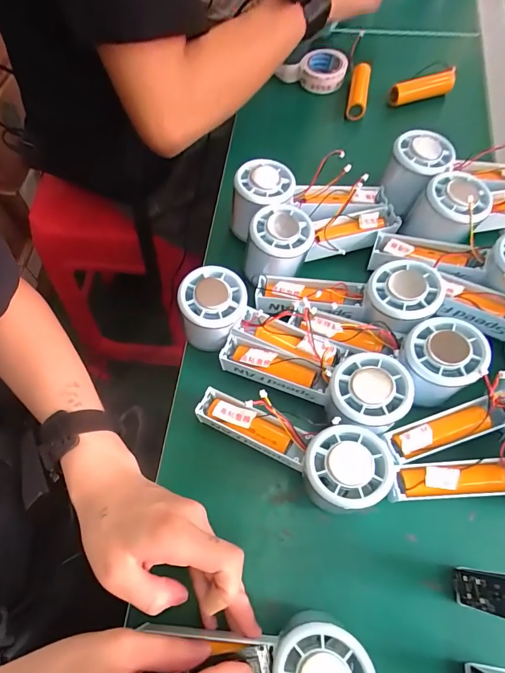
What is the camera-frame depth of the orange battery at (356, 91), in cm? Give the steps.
Edges: (362, 62), (354, 121)
True size across the view: about 7.2 cm
Size in pixels = sqrt((362 - 354)^2 + (121 - 62)^2) = 60 px
Focal length: about 380 px
Distance from the camera = focal length * true size / size in pixels = 380 * 7.2 / 60 = 45.6 cm
